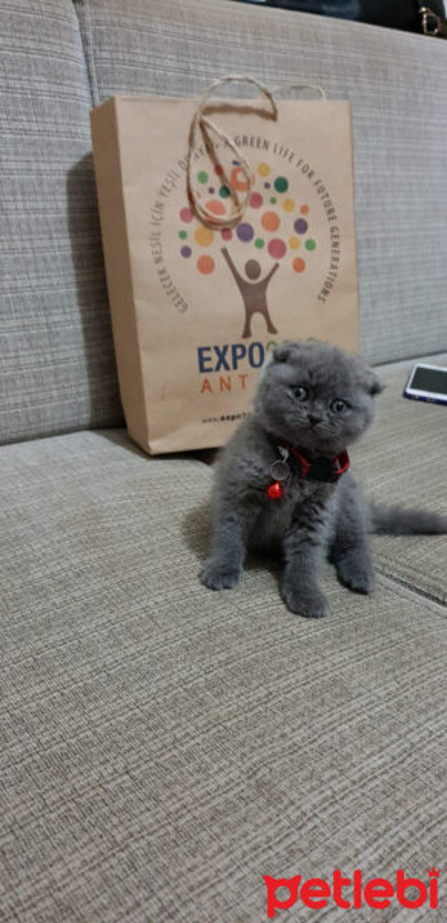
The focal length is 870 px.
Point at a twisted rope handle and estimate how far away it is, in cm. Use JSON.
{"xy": [223, 137], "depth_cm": 86.3}
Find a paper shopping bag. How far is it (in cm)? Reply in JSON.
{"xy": [220, 251], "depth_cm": 88.5}
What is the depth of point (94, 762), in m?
0.534
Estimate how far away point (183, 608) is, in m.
0.650
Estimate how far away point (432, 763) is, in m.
0.536
